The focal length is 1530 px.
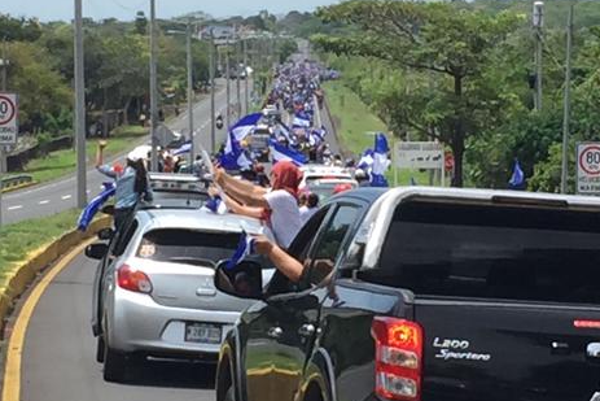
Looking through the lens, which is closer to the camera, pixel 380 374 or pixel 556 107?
pixel 380 374

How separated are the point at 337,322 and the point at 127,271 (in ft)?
23.1

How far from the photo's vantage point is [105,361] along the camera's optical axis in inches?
532

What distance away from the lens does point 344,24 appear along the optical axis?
2301 inches

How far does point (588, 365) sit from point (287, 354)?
200cm

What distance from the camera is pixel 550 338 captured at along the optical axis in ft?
18.5

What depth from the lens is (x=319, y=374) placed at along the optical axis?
6.43 meters

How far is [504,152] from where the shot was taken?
2321 inches

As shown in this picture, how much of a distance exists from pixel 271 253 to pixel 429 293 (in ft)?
4.97

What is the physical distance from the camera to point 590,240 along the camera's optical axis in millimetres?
6757

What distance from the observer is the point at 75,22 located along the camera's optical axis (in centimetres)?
3957

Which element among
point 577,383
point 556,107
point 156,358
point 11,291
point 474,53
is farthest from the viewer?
point 556,107

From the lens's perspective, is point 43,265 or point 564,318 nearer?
point 564,318

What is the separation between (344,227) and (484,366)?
1.86 meters

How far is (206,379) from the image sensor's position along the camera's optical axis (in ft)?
45.7

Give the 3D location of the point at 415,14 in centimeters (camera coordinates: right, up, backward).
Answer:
(430, 692, -5691)

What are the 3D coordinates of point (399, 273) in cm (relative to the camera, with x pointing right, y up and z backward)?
(43, -31, -651)

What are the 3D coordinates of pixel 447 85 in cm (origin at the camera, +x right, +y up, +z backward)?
(554, 433, -5719)

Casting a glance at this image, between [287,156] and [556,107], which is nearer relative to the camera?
[287,156]

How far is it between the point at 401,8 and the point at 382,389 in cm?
5168

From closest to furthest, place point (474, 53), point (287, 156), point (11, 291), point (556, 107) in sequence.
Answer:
point (11, 291), point (287, 156), point (474, 53), point (556, 107)

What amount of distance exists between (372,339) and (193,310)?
24.3 ft

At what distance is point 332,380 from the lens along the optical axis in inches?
244
